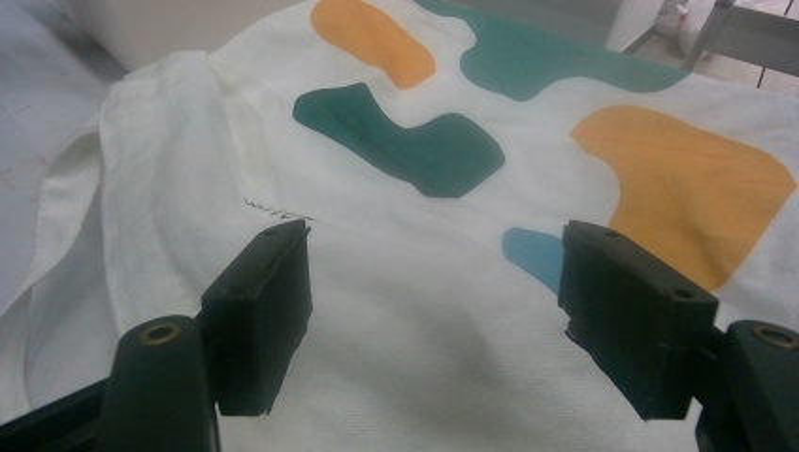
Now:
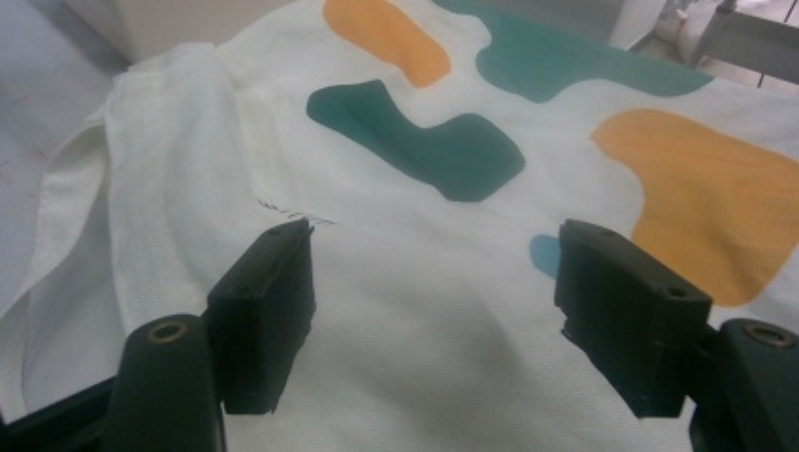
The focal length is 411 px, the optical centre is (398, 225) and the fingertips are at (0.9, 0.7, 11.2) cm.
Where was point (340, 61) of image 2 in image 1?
[326, 65]
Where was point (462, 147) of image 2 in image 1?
[444, 146]
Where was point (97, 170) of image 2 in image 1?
[93, 174]
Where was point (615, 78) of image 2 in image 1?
[595, 75]
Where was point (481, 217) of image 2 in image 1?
[458, 213]
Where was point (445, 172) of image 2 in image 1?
[426, 170]
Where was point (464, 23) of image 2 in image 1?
[449, 25]
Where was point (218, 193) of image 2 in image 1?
[205, 193]
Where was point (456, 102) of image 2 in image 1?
[440, 102]
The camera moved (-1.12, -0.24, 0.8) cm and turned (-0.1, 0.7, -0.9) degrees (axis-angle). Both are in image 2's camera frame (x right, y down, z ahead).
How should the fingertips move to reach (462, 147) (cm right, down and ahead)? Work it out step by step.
Match in image 1: (444, 146)
Lens distortion: small
Without the rotation = (444, 146) rotated by (0.1, -0.7, 0.9) degrees = (440, 146)
Disparity in x = 440 - 462 = -22 px
Pixels from centre = 440 - 398 = 42 px
Depth = (focal length * move right - pixels from centre * move ahead) / disparity = (411 * (-1.12) - 42 * 0.8) / (-22) = (-460.32 - 33.6) / (-22) = -493.92 / (-22) = 22.5 cm
Right of the camera = (x - centre x) * depth / focal length = (462 - 398) * 22.5 / 411 = 3.5 cm
Down from the camera = (y - centre y) * depth / focal length = (147 - 225) * 22.5 / 411 = -4.3 cm
Offset = (right, down, depth) - fingertips = (3.5, -4.3, 22.5) - (0.9, 0.7, 11.2) = (2.6, -5.0, 11.3) cm
Between the fingers? no
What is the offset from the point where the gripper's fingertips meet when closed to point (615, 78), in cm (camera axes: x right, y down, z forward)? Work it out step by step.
Match in image 1: (595, 75)
Lens distortion: small
Without the rotation = (595, 75) rotated by (0.1, -0.7, 0.9) degrees = (591, 78)
Disparity in x = 591 - 615 = -24 px
Pixels from centre = 591 - 398 = 193 px
Depth = (focal length * move right - pixels from centre * move ahead) / disparity = (411 * (-1.12) - 193 * 0.8) / (-24) = (-460.32 - 154.4) / (-24) = -614.72 / (-24) = 25.6 cm
Right of the camera: about 13.6 cm
Down from the camera: about -9.3 cm
Offset = (right, down, depth) - fingertips = (13.6, -9.3, 25.6) - (0.9, 0.7, 11.2) = (12.7, -10.0, 14.4) cm
Between the fingers? no
